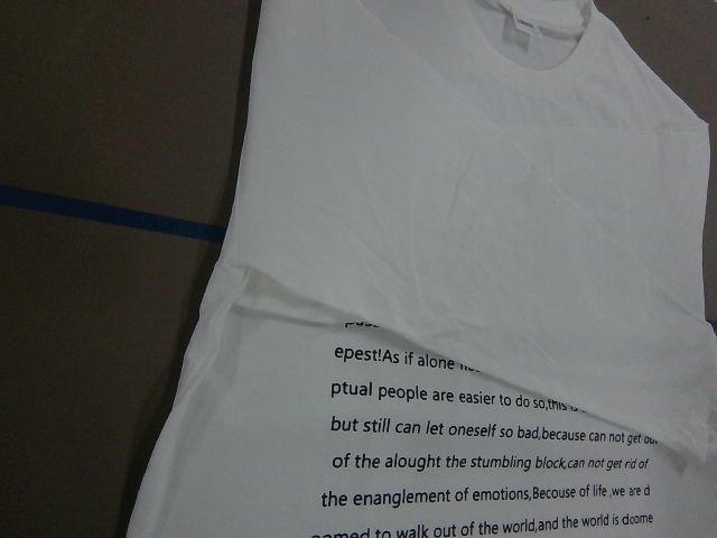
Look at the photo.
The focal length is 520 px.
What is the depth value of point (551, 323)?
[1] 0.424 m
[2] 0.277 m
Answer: [1] 0.424 m
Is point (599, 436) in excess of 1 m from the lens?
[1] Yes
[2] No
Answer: [2] No
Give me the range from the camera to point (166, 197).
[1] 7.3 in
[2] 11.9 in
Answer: [2] 11.9 in
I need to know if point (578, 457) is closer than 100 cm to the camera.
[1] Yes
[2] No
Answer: [1] Yes
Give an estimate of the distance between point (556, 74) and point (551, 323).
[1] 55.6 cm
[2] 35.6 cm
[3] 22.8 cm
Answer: [3] 22.8 cm
